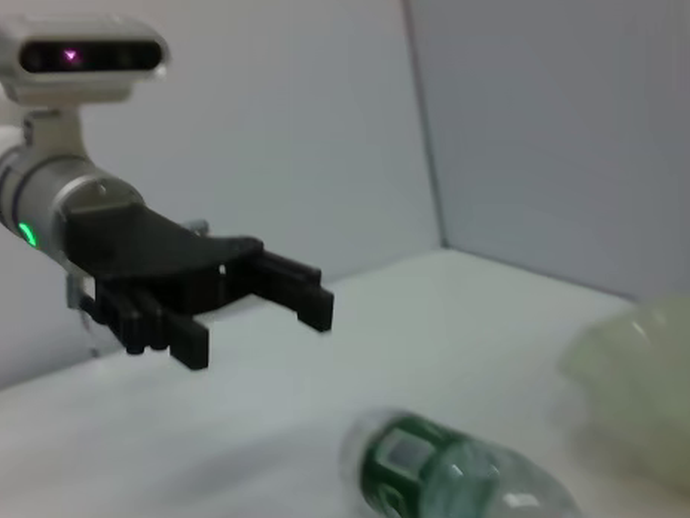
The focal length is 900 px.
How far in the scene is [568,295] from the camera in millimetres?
799

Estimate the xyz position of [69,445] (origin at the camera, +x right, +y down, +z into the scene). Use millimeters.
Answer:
(-214, 145, 695)

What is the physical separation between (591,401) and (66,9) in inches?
23.31

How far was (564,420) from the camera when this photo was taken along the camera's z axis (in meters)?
0.58

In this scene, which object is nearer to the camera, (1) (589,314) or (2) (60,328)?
(1) (589,314)

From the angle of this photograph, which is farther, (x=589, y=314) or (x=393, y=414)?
(x=589, y=314)

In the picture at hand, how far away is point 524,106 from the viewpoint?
2.673 ft

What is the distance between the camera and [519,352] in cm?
69.9

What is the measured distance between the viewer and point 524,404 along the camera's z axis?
0.61m

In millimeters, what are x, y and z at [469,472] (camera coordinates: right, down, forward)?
(59, 102, 427)

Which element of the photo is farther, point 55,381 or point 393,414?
point 55,381

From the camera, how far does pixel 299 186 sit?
3.122 ft

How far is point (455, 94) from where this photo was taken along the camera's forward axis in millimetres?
916

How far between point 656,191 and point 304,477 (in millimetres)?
347

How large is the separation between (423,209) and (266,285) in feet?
1.94

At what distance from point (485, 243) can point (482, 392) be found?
1.075 feet

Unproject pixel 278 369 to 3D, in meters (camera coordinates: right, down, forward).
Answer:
(-0.057, 0.095, 0.766)

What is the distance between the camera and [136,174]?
885 millimetres

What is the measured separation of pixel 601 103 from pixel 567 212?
11.4 cm

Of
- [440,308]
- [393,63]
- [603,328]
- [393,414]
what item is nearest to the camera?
[393,414]

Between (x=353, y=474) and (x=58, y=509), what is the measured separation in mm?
224

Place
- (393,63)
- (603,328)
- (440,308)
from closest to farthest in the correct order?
(603,328) < (440,308) < (393,63)

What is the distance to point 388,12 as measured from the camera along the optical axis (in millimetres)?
951
